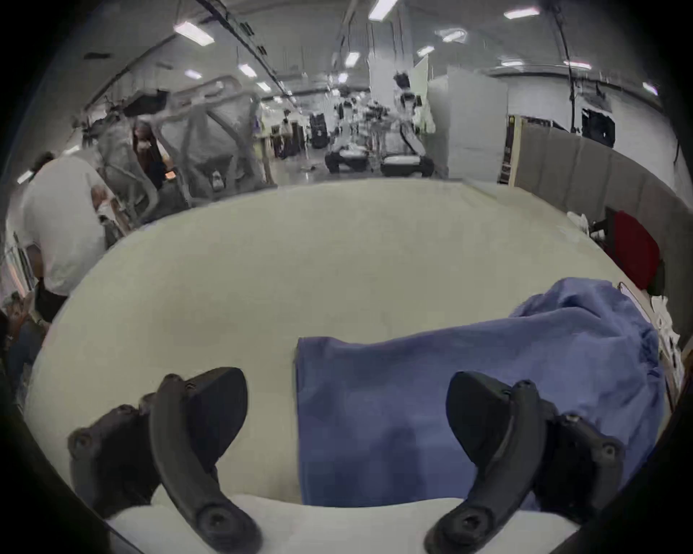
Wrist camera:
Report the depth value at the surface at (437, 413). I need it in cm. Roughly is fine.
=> 11 centimeters
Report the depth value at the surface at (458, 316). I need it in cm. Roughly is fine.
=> 18 centimeters
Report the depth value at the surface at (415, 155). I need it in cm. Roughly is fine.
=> 230 centimeters
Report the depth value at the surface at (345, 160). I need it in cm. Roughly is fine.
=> 296 centimeters
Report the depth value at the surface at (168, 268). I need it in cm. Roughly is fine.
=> 30 centimeters
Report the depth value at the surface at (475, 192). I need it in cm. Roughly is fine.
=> 54 centimeters
